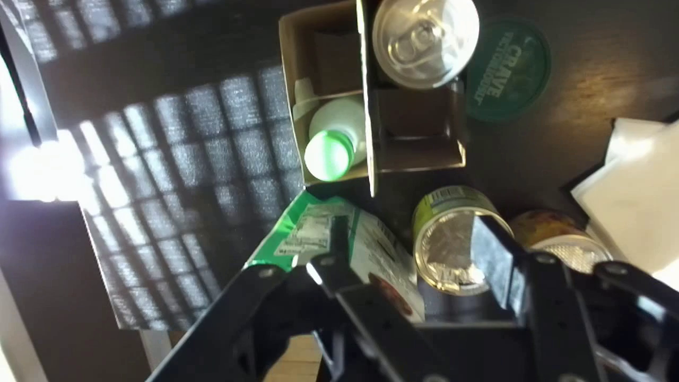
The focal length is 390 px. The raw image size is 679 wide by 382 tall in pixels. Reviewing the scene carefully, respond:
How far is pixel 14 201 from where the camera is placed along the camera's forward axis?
81.8 centimetres

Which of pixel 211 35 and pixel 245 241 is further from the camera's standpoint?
pixel 245 241

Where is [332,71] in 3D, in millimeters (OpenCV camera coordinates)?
(-8, -110, 351)

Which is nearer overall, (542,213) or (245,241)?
(542,213)

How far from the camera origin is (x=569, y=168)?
0.35 metres

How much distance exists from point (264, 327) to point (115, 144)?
1.233 feet

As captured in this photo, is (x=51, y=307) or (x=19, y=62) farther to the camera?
(x=51, y=307)

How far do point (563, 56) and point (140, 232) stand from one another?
0.46m

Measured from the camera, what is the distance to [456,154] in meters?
0.33

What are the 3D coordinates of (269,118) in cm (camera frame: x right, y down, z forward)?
(-6.9, -7.2, 37.5)

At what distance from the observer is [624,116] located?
1.089 ft

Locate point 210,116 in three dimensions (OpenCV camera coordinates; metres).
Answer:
(-0.129, -0.075, 0.383)

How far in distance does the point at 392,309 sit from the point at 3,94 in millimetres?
929

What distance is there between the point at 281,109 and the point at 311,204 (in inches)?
3.76

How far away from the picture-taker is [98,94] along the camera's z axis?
1.277ft

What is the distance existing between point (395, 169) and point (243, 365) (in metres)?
0.25

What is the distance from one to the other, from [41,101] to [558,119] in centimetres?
84.0

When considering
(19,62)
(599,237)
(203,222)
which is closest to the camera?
(599,237)

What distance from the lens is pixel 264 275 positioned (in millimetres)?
114

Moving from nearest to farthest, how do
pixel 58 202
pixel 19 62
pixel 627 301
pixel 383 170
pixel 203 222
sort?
1. pixel 627 301
2. pixel 383 170
3. pixel 203 222
4. pixel 19 62
5. pixel 58 202

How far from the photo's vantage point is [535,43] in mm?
321

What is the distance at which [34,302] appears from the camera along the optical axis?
90.6 centimetres

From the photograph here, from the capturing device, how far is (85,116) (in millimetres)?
400
